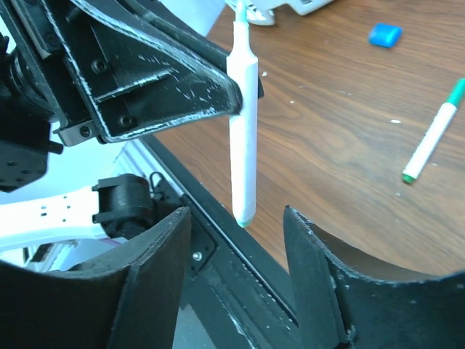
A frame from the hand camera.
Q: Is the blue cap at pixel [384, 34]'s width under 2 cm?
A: no
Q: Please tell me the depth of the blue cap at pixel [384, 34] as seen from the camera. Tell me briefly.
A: 35.7 cm or so.
